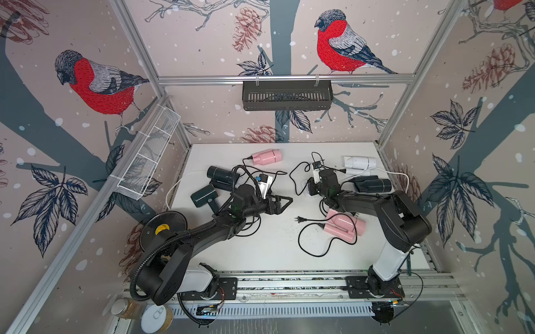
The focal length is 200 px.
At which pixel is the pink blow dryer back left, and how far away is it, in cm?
(265, 157), 108.8 cm
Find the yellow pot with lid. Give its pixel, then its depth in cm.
(160, 227), 75.5 cm
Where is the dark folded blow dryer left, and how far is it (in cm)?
(225, 179), 101.2 cm
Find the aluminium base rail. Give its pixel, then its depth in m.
(279, 285), 0.761 m
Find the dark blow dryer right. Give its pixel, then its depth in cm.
(372, 184), 96.8 cm
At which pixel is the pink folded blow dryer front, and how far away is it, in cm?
(344, 227), 86.2 cm
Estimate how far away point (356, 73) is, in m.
0.948
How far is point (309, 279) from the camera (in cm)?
77.6
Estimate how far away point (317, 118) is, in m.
1.153
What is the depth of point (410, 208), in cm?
51.4
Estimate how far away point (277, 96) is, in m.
1.064
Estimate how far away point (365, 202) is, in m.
0.589
